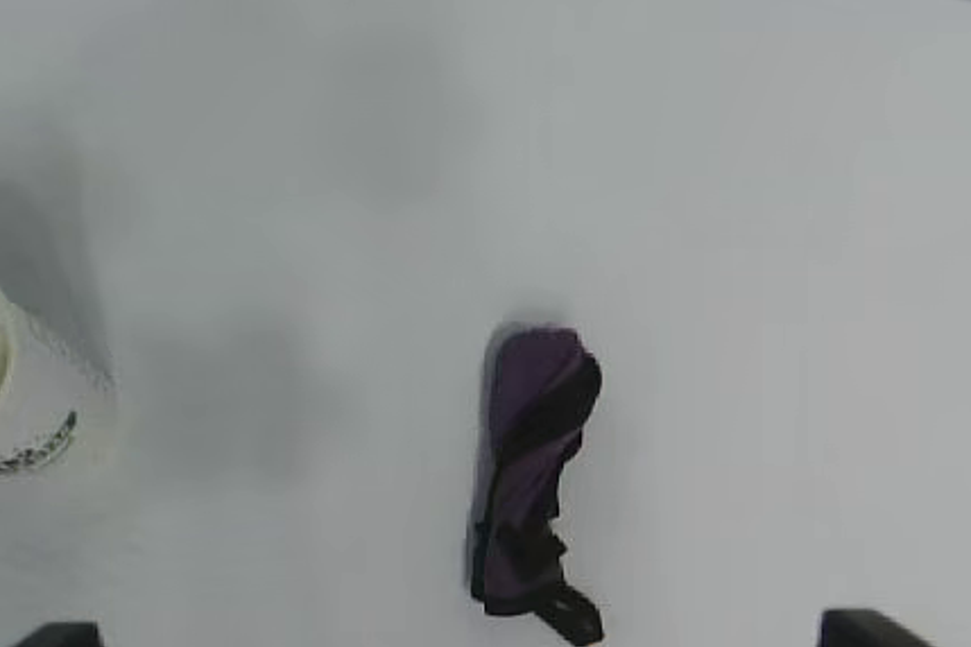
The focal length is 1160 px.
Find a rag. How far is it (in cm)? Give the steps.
Position in the image: (526, 480)
Opposite edges: (531, 324), (534, 616)
Apparent size = sqrt((534 - 531)^2 + (616 - 324)^2) = 292 px
Physical size ≈ 12.7 cm
Distance = focal length * physical size / apparent size = 1160 * 12.7 / 292 = 50.5 cm
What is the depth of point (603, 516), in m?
0.493
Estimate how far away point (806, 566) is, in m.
0.477
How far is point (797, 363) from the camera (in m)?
0.500
